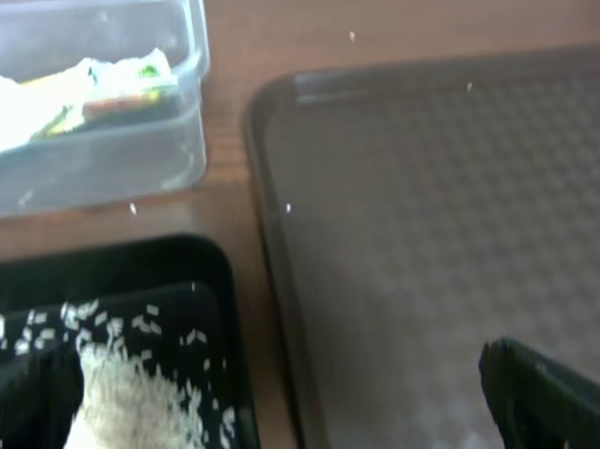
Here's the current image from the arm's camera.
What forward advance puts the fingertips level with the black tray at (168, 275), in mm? Around 127 mm to go.
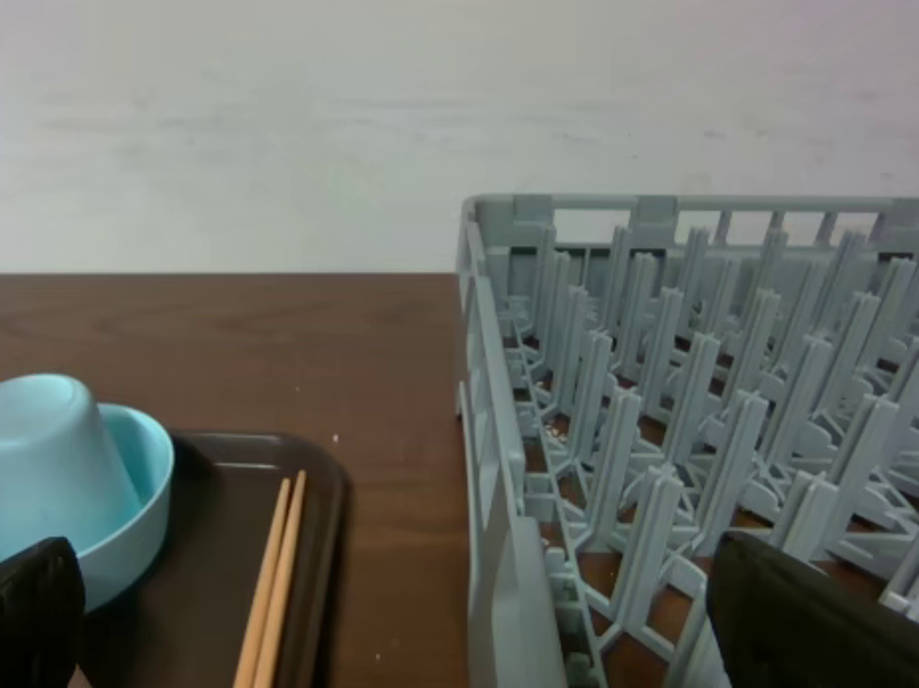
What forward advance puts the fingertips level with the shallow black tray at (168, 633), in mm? Around 131 mm to go.
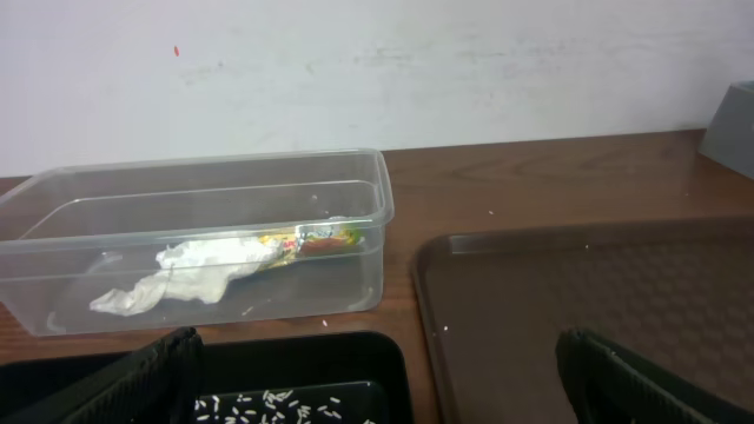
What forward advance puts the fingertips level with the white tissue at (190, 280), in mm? Around 160 mm to go.
